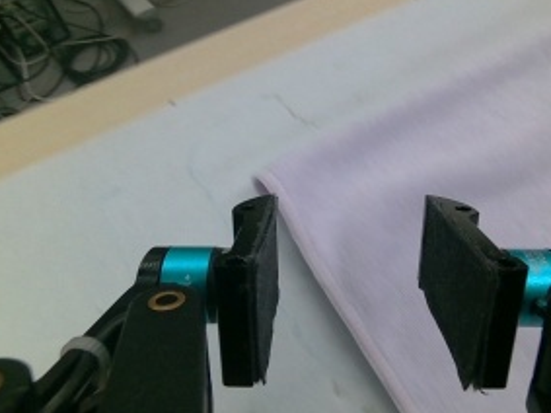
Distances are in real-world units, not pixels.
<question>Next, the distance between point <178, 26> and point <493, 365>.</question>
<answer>about 148.3 centimeters</answer>
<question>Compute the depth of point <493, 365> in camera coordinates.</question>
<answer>about 7.2 centimeters</answer>
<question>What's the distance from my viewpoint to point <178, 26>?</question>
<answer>about 138.2 centimeters</answer>
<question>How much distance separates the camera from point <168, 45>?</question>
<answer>about 133.2 centimeters</answer>
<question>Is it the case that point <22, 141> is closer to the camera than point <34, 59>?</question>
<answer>yes</answer>
